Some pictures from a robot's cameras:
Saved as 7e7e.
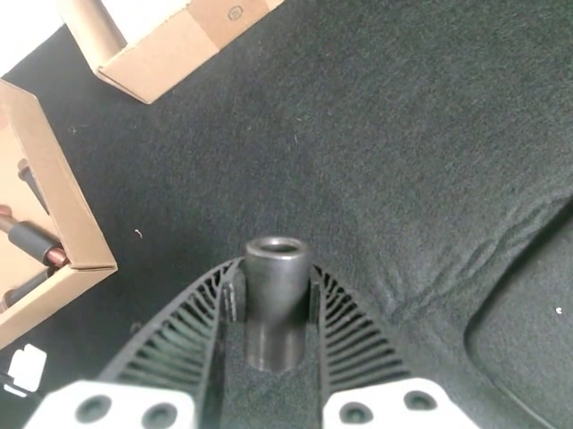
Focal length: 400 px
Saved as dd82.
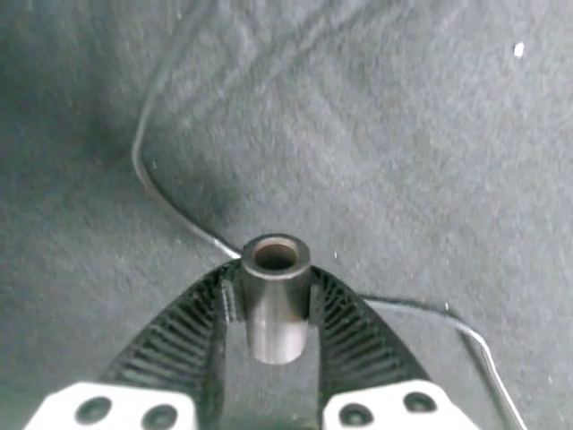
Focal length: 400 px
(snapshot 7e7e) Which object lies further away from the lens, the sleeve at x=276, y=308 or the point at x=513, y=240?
The point at x=513, y=240.
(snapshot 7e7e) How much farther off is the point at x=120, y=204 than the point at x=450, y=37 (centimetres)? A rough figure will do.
~5 centimetres.
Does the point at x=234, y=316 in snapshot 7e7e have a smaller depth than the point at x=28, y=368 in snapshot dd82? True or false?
True.
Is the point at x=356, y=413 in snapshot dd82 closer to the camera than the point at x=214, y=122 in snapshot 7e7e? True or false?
True.
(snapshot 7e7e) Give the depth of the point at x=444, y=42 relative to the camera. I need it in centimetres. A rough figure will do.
~23 centimetres.
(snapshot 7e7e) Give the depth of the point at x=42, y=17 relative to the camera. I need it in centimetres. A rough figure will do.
~29 centimetres.
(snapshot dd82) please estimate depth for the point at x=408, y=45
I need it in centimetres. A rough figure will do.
~12 centimetres.
